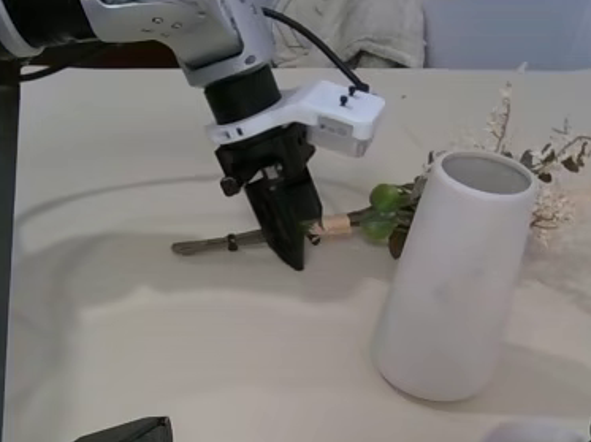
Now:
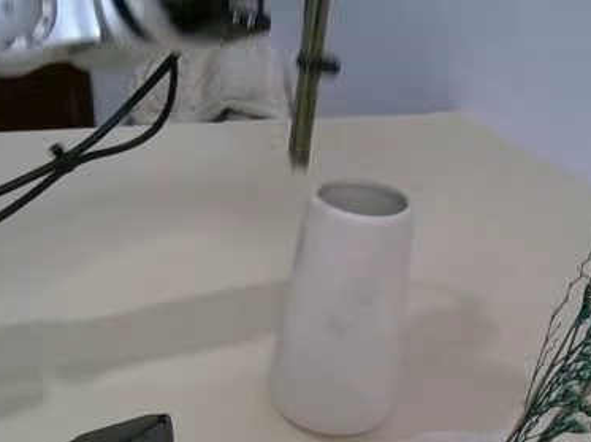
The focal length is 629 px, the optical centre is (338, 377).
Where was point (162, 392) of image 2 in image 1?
[272, 338]
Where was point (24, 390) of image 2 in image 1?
[150, 323]
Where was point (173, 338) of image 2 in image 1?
[287, 287]
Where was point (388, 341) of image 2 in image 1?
[494, 316]
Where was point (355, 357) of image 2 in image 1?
[459, 328]
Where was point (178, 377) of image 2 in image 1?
[288, 326]
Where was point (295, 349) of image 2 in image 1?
[401, 314]
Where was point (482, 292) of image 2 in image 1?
out of view
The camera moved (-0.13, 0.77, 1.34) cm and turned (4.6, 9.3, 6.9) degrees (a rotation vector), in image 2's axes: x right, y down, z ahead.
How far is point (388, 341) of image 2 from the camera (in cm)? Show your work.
Same point in image 1: (494, 316)
Lens distortion: small
With the camera's turn undone = (494, 316) rotated by (-4.6, -9.3, -6.9) degrees = (383, 356)
Disparity in y = 356 − 341 = 15 px
Pixels from centre = 356 − 377 = -21 px
Depth = (focal length × move down − pixels from centre × move ahead) ÷ disparity = (629 × 0.77 − (-21) × 1.34) ÷ 15 = (484.33 − (-28.14)) ÷ 15 = 512.47 ÷ 15 = 34.2 cm
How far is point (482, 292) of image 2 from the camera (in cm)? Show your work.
Same point in image 1: out of view, so can't triangulate
Depth by eye ≈ 53.3 cm
